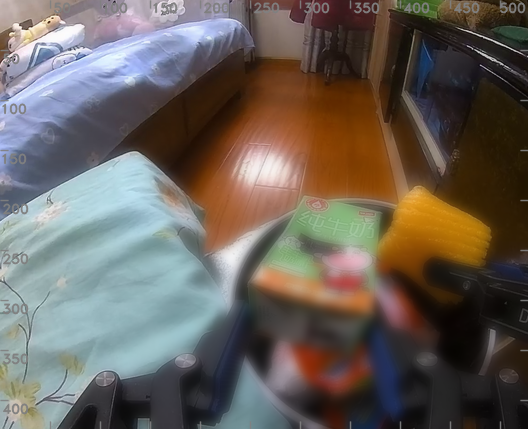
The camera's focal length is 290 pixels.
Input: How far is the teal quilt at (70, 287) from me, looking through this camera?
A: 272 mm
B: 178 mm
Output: B
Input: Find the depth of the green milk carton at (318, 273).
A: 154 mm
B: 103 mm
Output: B
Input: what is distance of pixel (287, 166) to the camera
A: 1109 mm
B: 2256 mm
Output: A
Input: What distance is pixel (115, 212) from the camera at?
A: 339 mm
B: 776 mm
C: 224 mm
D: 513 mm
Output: C
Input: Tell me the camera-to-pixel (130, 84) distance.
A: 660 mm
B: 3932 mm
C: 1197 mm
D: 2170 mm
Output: A
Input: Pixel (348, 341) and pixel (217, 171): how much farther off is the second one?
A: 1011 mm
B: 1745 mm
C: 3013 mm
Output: A
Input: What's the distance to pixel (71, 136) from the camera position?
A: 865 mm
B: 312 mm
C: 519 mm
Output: C
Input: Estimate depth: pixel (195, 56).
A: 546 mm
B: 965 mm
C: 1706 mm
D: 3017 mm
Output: B
